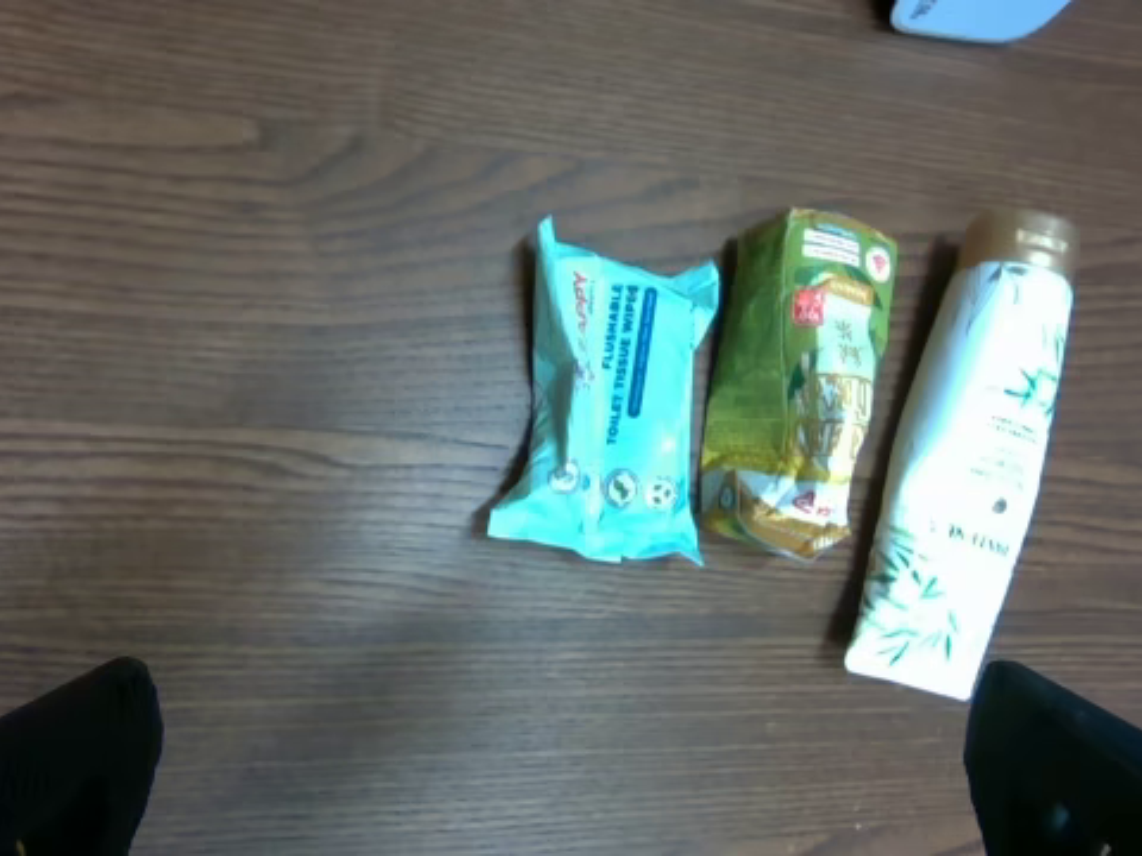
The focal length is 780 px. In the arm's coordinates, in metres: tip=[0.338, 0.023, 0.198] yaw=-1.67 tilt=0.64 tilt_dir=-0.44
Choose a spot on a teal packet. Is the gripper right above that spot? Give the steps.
Teal packet: at (598, 500)
Spot straight below the gripper: (413, 595)
Offset right in the image ≈ 0.063 m
Offset up in the image ≈ 0.036 m
Image right, in the arm's axes = (cos(yaw), sin(yaw)) = (cos(-1.67), sin(-1.67)) = (-0.099, -0.995)
Image up, in the arm's axes = (-sin(yaw), cos(yaw)) = (0.995, -0.099)
Move = offset right · image right + offset up · image up = 0.063 · (-0.099, -0.995) + 0.036 · (0.995, -0.099) = (0.030, -0.066) m
Goal = tip + move = (0.338, 0.023) + (0.030, -0.066) = (0.368, -0.043) m
Length of the move = √(0.030² + (-0.066)²) = 0.072 m
Lined up (within 0.02 m)? 0.072 ≥ 0.02, so no
